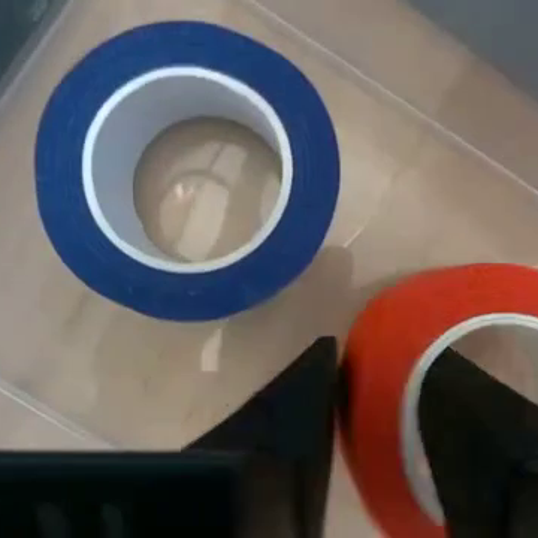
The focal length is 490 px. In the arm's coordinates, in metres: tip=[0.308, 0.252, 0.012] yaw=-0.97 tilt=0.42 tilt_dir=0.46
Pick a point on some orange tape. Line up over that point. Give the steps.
Orange tape: at (455, 293)
Going straight down, the gripper lands at: (373, 358)
Error right in the picture ≈ 0.014 m
Error up in the picture ≈ 0.015 m
Picture right, in the arm's axes = (cos(yaw), sin(yaw)) = (cos(-0.97), sin(-0.97)) = (0.565, -0.825)
Picture up, in the arm's axes = (-sin(yaw), cos(yaw)) = (0.825, 0.565)
Move = error right · picture right + error up · picture up = 0.014 · (0.565, -0.825) + 0.015 · (0.825, 0.565) = (0.020, -0.003) m
New position = tip + move = (0.308, 0.252) + (0.020, -0.003) = (0.328, 0.249) m
Distance to move = √(0.020² + (-0.003)²) = 0.02022 m
Lined up to begin with (within 0.02 m)? 0.02022 ≥ 0.02, so no
